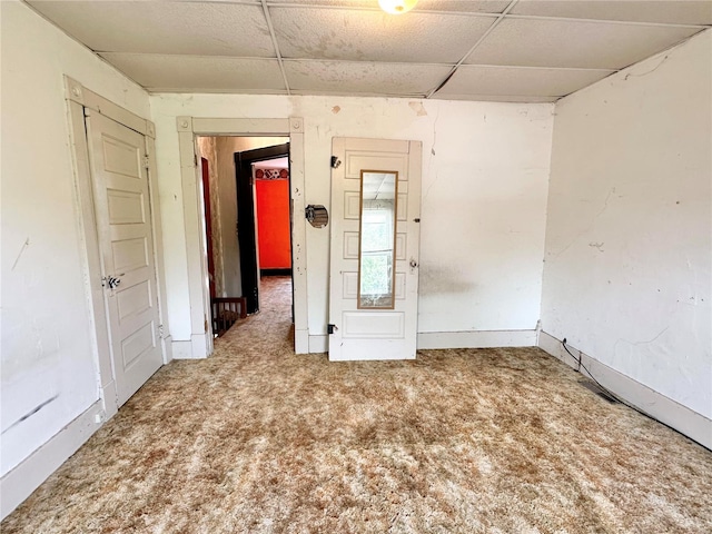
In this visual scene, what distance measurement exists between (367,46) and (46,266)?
7.29 ft

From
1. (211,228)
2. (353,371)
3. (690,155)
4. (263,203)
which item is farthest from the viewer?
(263,203)

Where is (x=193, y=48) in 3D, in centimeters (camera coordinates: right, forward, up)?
(-103, 211, 138)

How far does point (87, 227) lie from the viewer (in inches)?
81.8

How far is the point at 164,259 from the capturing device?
3.05m

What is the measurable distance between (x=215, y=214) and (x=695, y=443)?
493 centimetres

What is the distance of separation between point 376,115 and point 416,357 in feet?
7.56

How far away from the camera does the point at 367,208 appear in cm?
311

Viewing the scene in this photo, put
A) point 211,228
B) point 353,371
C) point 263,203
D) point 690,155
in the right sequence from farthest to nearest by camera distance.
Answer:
1. point 263,203
2. point 211,228
3. point 353,371
4. point 690,155

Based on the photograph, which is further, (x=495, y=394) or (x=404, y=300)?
(x=404, y=300)

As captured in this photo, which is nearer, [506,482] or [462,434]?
[506,482]

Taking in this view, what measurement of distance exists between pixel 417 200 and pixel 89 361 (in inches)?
108

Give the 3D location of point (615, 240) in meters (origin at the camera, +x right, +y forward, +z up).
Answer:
(1.99, 2.57, 0.20)

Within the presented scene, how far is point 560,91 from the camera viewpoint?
9.52ft

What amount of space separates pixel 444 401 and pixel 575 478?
0.89 meters

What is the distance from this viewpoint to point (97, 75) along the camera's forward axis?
2.21m

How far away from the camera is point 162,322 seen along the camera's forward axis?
119 inches

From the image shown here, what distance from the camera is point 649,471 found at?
179 centimetres

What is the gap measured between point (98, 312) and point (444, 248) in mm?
2828

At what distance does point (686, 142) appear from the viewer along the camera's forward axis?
207 cm

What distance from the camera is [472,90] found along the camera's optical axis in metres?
2.87

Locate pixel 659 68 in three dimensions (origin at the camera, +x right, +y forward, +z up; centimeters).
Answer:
(199, 220, 130)

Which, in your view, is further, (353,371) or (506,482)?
(353,371)
